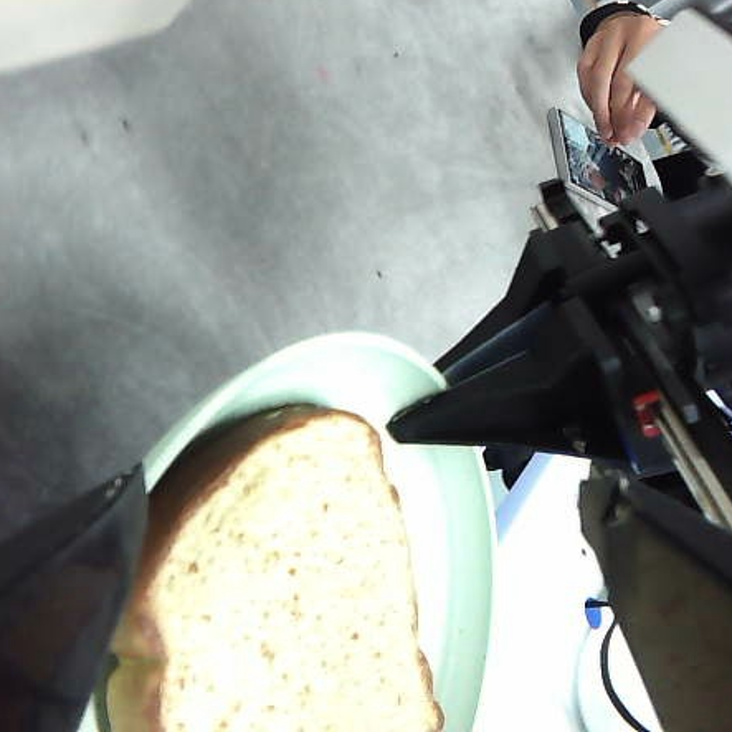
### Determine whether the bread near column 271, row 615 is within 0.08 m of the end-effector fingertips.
yes

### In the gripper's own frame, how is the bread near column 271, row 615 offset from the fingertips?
0.019 m to the left, 0.035 m down and 0.008 m forward

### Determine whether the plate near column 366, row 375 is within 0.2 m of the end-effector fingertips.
yes

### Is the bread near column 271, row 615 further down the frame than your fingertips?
yes

